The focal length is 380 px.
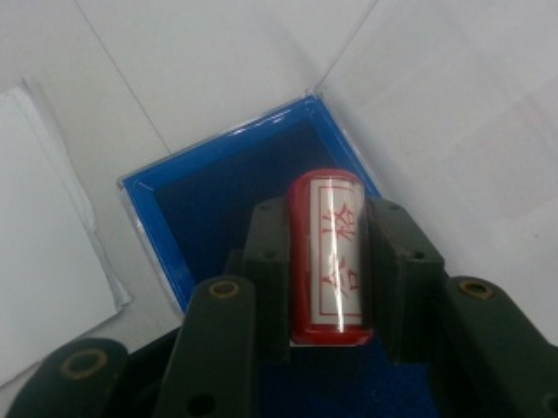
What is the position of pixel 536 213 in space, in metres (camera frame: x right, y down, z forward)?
(0.112, 0.002, 0.160)

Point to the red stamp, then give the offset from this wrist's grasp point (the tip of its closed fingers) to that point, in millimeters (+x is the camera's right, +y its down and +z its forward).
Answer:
(328, 256), offset (-1, 5, -24)

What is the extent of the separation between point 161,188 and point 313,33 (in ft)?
0.347

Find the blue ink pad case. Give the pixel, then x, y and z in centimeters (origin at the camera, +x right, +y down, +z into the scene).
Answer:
[211,199], at (-2.5, -0.4, 14.0)

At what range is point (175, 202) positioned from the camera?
0.457 ft

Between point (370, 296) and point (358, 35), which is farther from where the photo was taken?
point (358, 35)

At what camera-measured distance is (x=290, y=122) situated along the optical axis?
0.491 ft

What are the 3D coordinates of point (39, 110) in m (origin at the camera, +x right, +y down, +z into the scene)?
(-0.101, -0.042, 0.163)

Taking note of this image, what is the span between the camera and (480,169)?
0.541 ft

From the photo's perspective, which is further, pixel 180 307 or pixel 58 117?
pixel 58 117

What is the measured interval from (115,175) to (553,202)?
0.188 meters

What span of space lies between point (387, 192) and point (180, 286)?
9.2 cm

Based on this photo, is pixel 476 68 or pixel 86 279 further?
pixel 476 68

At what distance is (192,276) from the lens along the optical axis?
0.433 feet

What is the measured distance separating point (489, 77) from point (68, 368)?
0.200m

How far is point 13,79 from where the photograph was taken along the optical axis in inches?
6.62

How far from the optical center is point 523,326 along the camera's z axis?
0.059m

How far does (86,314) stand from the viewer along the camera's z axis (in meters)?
0.140

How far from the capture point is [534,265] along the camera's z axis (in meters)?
0.154
